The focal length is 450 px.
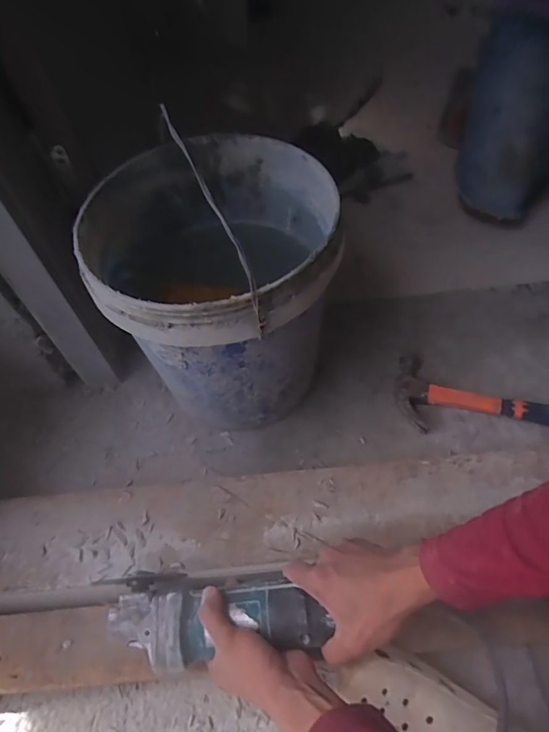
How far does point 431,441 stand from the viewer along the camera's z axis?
2.193 feet

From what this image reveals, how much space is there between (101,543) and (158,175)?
47.5 cm

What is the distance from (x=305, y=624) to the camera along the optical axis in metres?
0.423

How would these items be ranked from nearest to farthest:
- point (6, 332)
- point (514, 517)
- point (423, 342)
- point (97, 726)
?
point (514, 517), point (97, 726), point (6, 332), point (423, 342)

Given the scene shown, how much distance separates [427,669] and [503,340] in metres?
0.530

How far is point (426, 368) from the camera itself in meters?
0.742

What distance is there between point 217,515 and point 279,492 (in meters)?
0.083

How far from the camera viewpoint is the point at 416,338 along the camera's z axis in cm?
77.8

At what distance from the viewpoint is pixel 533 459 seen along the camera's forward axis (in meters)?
0.583

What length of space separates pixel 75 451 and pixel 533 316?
812 mm

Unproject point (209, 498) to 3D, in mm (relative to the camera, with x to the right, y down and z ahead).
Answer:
(-84, 171, 574)

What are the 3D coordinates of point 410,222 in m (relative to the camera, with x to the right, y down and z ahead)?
(0.287, -0.302, 0.939)

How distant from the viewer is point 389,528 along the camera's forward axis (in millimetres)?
540

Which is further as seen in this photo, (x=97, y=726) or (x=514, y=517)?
(x=97, y=726)

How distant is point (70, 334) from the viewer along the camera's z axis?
2.160 ft

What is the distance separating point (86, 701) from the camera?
0.499 m

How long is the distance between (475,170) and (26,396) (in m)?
0.945

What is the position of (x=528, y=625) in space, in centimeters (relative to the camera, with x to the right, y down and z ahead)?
(26.5, 27.1, 46.4)

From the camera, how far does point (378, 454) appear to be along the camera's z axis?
66.5cm

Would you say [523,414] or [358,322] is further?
[358,322]

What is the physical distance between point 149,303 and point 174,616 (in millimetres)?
304

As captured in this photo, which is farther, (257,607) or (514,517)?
(257,607)

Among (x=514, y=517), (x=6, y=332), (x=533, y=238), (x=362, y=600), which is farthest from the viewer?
(x=533, y=238)
